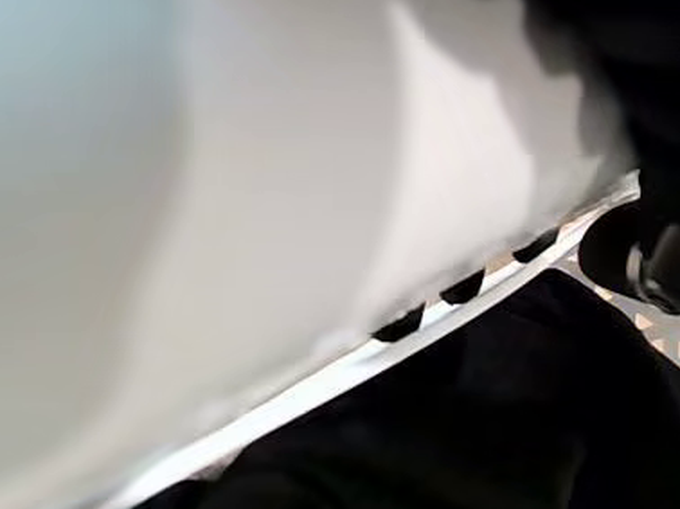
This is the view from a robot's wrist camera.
**Please tell me the depth of the point at (348, 209) as seen from the camera.**
6.6 cm

**What's the range from the camera to the point at (488, 105)?**
7.2 cm

**depth from camera for the point at (96, 430)**
6.1 cm

**Give the 3D distance separating the point at (51, 306) and the point at (556, 193).**
7.0 cm

